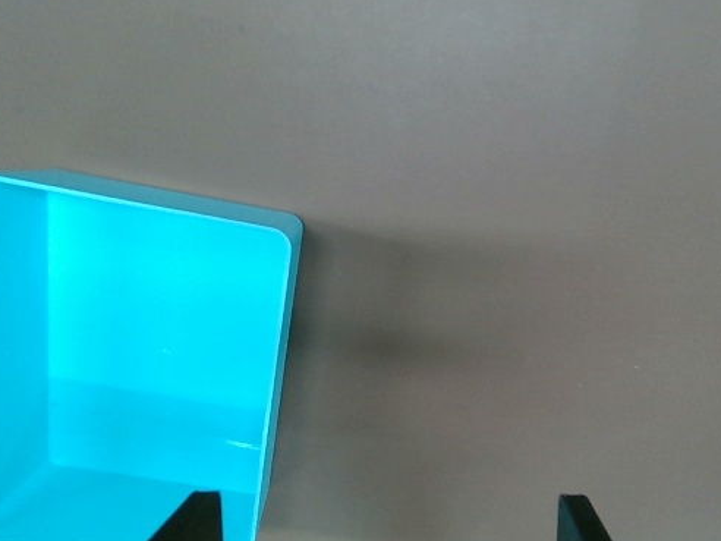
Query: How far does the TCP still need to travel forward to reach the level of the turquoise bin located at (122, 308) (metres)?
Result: The approach-axis offset between the TCP and the turquoise bin located at (122, 308) is 0.356 m.
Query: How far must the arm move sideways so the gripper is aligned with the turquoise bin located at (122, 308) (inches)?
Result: The TCP must translate sideways to align with the turquoise bin located at (122, 308), by 10.7 in left.
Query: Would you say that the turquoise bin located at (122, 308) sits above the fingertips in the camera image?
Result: Yes.
